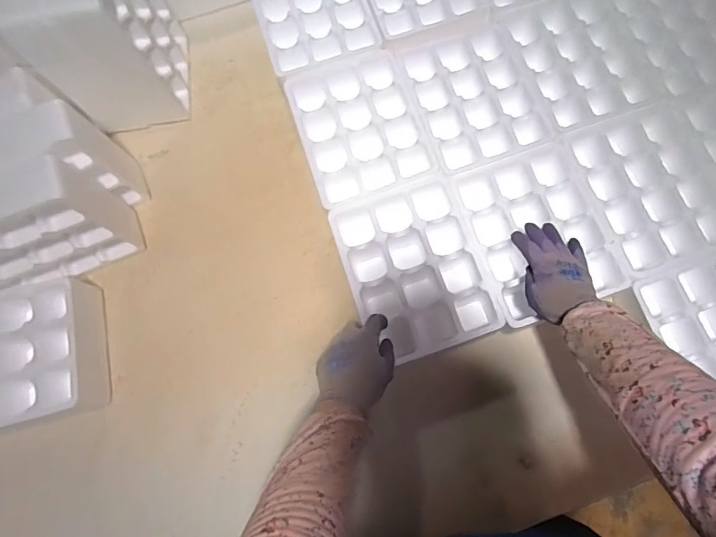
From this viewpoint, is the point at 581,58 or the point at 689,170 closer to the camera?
the point at 689,170

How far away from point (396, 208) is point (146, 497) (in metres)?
0.54

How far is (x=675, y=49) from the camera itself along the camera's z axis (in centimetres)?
72.9

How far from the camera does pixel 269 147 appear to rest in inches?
32.44

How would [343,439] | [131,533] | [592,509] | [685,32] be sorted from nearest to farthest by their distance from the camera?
[343,439]
[131,533]
[685,32]
[592,509]

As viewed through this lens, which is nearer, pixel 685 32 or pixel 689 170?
pixel 689 170

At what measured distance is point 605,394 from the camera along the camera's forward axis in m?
0.44

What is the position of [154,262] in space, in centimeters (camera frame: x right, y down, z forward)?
(-32.1, -1.0, 78.8)

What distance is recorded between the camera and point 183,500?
67.2cm

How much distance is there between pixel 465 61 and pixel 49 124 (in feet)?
2.02

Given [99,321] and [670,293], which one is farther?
[99,321]

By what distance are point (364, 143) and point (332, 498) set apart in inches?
20.08

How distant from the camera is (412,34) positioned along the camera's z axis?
791 mm

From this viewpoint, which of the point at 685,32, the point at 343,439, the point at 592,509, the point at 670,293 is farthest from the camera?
the point at 592,509

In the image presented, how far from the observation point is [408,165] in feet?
2.31

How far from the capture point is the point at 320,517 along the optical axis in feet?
1.29

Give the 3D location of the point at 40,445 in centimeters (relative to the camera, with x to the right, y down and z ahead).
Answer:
(-45.2, 25.7, 72.7)

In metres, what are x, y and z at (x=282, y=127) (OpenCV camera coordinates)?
(-0.128, -0.247, 0.831)

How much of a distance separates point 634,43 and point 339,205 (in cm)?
58.2

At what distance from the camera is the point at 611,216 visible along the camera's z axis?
0.67 meters

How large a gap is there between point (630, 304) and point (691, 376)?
0.830 feet

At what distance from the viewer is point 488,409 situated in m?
0.64

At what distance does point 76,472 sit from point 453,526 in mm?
540
